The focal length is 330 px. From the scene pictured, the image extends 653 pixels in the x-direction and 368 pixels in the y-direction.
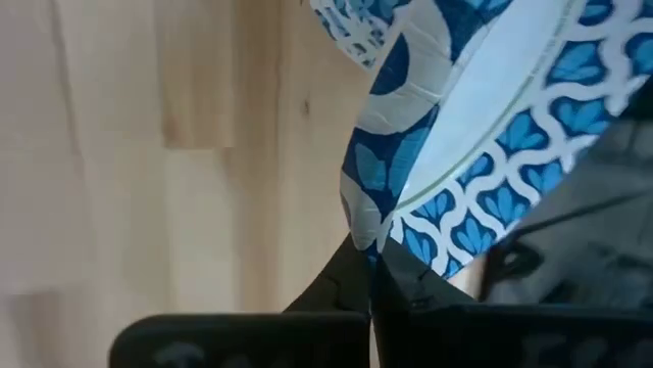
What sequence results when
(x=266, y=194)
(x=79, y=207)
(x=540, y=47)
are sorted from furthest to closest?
(x=266, y=194), (x=79, y=207), (x=540, y=47)

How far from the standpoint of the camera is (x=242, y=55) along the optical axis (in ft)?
0.71

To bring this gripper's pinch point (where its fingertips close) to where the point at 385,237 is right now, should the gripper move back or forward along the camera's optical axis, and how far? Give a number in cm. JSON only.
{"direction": "back", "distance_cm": 2.2}

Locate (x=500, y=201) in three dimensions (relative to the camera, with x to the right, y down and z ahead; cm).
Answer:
(8.5, 0.8, 16.2)

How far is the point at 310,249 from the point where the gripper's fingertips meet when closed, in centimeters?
18.7

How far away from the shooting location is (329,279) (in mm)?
71

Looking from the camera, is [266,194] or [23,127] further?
[266,194]

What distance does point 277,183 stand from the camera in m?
0.26

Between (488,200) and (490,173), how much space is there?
0.045ft

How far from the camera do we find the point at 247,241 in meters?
0.25

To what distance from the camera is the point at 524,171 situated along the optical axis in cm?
16.0

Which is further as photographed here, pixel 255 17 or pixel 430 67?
pixel 255 17

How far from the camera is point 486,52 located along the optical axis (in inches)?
5.26

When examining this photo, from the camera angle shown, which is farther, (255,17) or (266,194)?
(266,194)

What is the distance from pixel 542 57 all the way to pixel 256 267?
228 millimetres

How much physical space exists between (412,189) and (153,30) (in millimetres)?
169

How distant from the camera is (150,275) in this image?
220mm

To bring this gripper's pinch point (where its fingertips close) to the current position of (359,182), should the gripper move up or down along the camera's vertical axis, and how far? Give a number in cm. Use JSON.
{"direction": "up", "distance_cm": 1.9}

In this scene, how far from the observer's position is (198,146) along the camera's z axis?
216 millimetres

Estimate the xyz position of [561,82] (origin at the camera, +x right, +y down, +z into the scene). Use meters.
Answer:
(0.107, -0.047, 0.149)

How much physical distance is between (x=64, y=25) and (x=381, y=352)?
20.8 cm

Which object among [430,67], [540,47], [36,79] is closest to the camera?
[430,67]

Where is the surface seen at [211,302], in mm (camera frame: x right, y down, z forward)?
(-87, 88, 250)

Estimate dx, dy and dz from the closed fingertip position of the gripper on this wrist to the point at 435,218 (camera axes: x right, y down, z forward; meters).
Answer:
(0.040, -0.003, 0.047)

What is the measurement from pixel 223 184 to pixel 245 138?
0.04 metres

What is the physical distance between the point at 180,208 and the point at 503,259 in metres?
0.43

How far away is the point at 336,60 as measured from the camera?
0.26 metres
